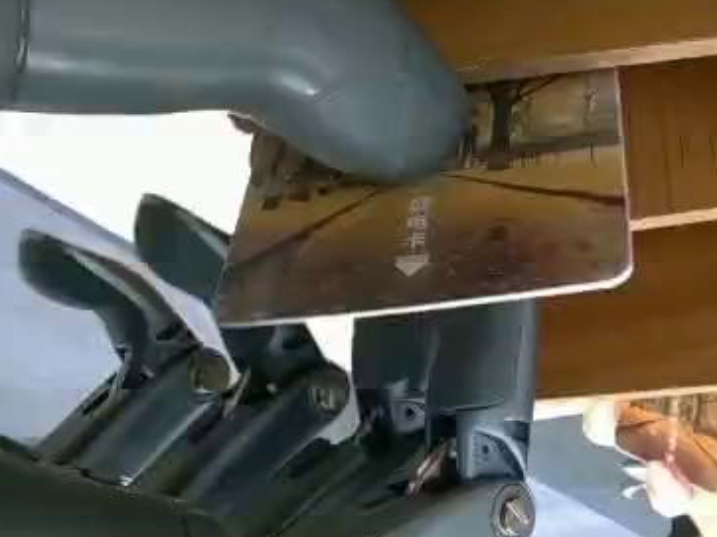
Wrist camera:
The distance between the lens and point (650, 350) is 16.1 cm.
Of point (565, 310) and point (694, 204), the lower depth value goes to point (694, 204).
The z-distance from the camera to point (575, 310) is 17.2 cm.
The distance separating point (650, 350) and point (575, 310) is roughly 1.8 cm.
